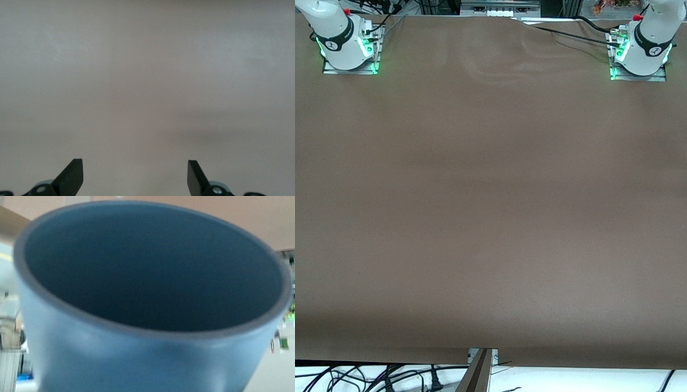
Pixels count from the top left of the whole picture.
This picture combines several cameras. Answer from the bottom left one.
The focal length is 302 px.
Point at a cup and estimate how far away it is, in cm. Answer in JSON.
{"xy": [149, 338], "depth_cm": 6.2}
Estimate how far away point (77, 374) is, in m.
0.07
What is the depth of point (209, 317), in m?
0.12
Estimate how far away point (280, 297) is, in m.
0.08
